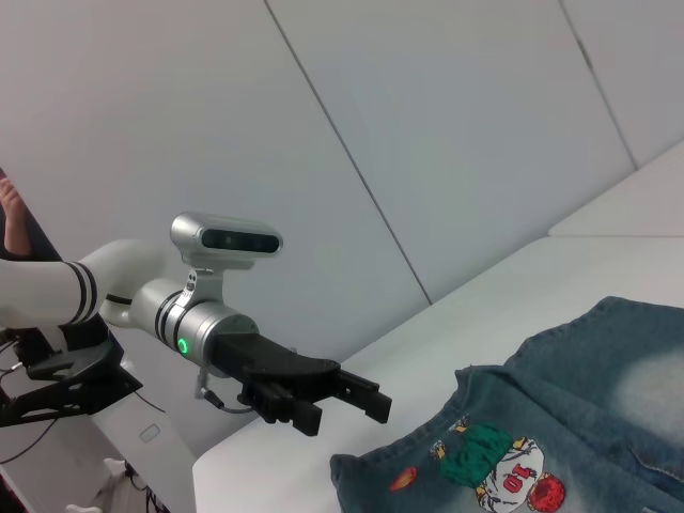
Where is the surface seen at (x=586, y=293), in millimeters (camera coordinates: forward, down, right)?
(711, 39, 259)

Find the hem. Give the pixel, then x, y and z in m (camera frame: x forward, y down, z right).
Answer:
[370, 462], at (0.592, 0.186, 0.020)

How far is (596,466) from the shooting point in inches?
16.14

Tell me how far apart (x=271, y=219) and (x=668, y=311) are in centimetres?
51.8

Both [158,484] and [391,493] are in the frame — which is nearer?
[391,493]

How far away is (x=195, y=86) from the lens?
2.803 feet

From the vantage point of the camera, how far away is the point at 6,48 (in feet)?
2.619

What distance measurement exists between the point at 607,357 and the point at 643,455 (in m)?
0.174

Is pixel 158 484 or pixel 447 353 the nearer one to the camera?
pixel 447 353

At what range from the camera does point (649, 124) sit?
3.317ft

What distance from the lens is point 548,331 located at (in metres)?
0.662

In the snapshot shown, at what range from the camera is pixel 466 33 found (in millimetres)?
927

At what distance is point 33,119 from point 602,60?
2.620 feet

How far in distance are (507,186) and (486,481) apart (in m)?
0.571

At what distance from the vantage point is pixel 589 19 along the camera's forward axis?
3.164 ft

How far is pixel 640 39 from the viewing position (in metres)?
0.988

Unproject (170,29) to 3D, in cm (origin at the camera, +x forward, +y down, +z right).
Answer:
(83.8, -29.3, -22.9)

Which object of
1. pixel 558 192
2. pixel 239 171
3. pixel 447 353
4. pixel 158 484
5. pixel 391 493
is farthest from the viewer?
pixel 158 484
